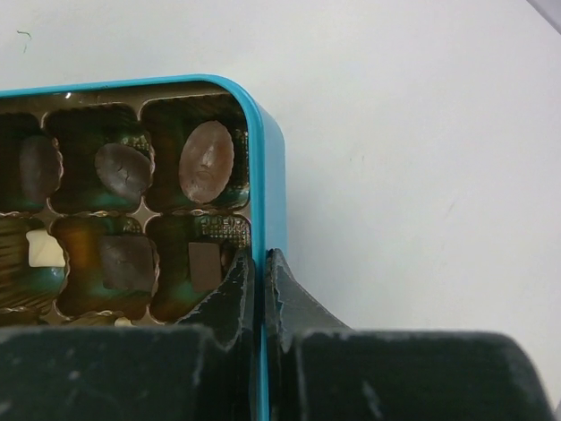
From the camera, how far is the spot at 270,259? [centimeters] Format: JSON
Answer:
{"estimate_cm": 12.9}
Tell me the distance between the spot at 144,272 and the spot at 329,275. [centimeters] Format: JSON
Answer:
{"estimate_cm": 15.7}
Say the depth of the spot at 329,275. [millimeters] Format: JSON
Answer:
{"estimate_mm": 296}
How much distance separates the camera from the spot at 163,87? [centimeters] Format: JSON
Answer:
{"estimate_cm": 14.3}
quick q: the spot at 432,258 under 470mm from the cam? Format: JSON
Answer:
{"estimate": true}
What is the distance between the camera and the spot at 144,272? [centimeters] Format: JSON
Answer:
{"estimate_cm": 17.8}
